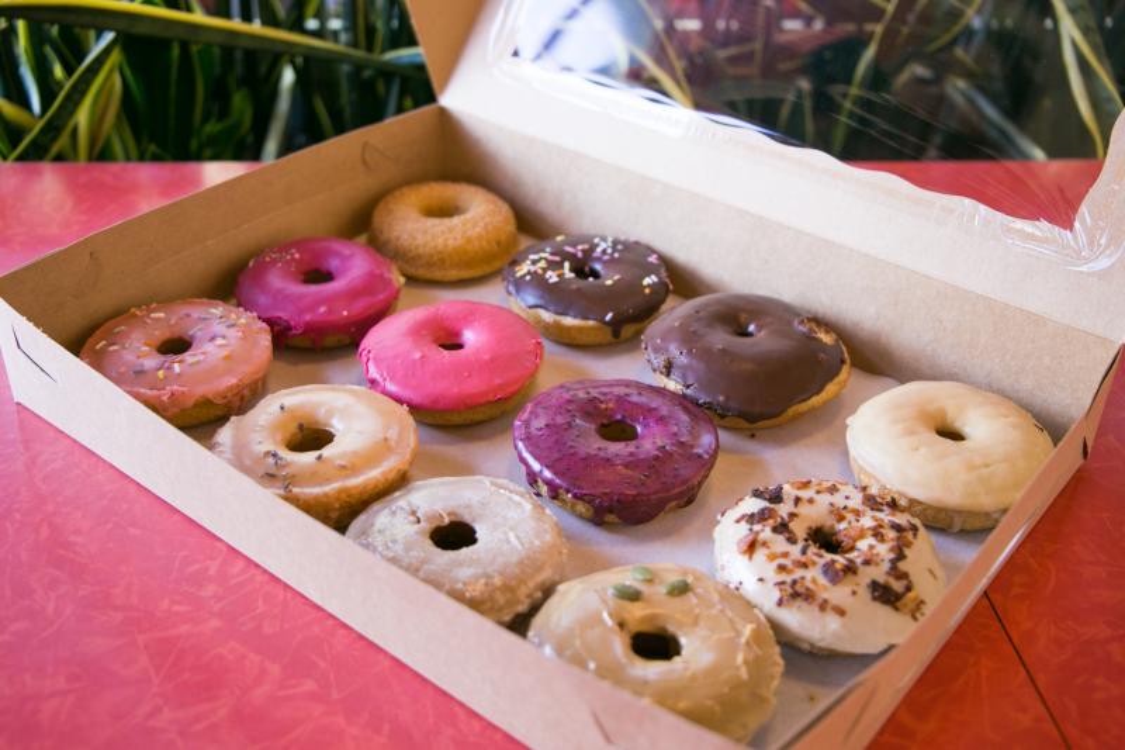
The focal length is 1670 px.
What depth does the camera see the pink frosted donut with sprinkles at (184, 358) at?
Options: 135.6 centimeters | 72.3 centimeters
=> 72.3 centimeters
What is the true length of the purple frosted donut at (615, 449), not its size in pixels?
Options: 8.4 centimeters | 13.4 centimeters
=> 8.4 centimeters
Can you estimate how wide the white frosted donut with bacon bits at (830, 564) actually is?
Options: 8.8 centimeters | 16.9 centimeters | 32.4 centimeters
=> 8.8 centimeters
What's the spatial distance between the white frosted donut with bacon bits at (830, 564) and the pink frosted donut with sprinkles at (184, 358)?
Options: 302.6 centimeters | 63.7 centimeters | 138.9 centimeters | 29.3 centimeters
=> 29.3 centimeters
